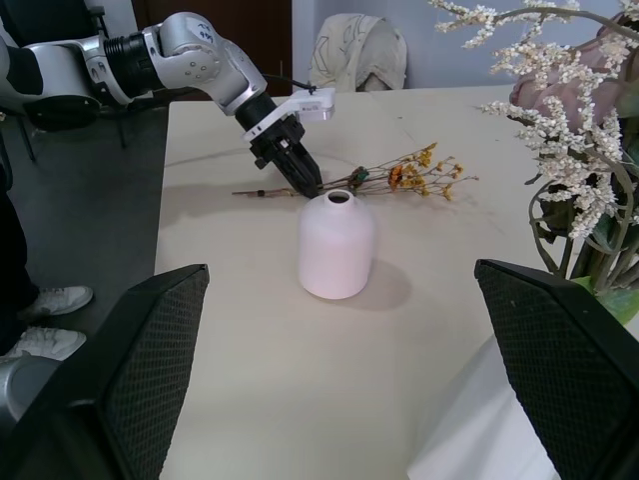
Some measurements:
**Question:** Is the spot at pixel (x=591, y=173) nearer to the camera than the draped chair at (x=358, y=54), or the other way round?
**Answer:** the spot at pixel (x=591, y=173)

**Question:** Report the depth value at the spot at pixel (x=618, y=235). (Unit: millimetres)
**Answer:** 143 mm

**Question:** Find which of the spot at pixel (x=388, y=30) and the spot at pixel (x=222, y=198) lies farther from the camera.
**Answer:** the spot at pixel (x=388, y=30)

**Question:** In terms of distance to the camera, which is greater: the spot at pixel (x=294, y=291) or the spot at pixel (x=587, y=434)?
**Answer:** the spot at pixel (x=294, y=291)

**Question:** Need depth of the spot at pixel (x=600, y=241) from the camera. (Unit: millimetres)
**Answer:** 147 mm

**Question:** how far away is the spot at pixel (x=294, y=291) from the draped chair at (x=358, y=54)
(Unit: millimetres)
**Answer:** 975 mm

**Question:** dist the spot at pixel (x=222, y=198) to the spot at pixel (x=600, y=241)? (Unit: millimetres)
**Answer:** 426 mm

